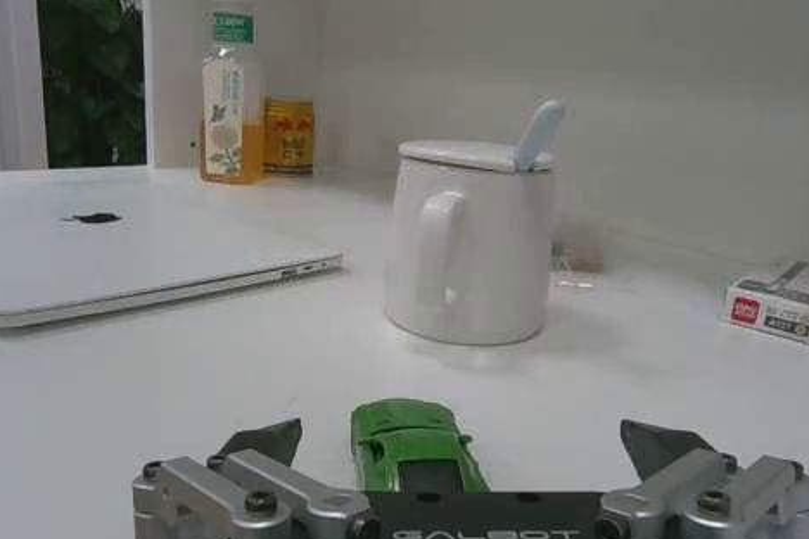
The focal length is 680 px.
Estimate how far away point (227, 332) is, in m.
0.328
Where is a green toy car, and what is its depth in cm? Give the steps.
Location: (408, 441)
Edges: (353, 446), (465, 446)
Size in pixels = 465 - 353 = 112 px
True size ≈ 3.5 cm
Distance from the camera = focal length × true size / size in pixels = 680 × 3.5 / 112 = 21.2 cm
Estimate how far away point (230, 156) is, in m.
0.700
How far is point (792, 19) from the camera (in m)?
0.516
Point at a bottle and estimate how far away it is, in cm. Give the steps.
Location: (232, 133)
Edges: (203, 82), (261, 82)
Size in pixels = 261 - 203 = 58 px
True size ≈ 5.8 cm
Distance from the camera = focal length × true size / size in pixels = 680 × 5.8 / 58 = 68.0 cm
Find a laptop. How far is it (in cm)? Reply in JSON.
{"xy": [28, 247], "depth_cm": 39.8}
